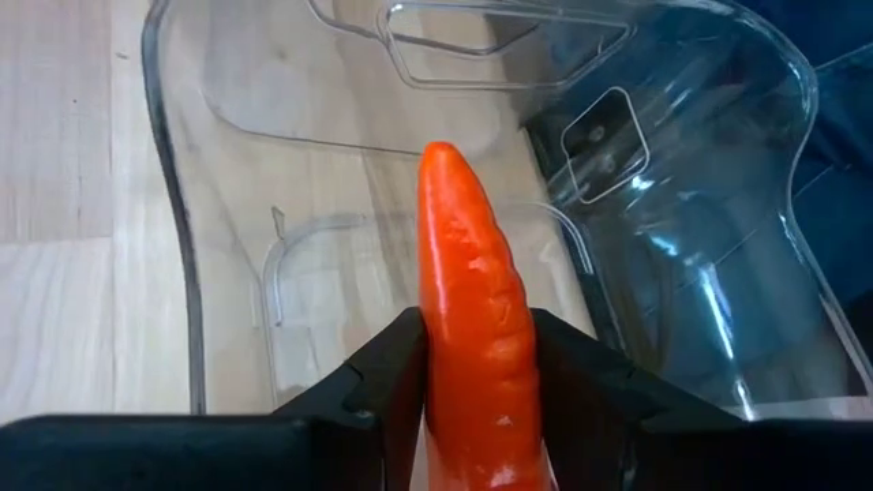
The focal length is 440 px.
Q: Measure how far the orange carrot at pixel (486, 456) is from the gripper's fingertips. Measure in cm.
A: 3.3 cm.
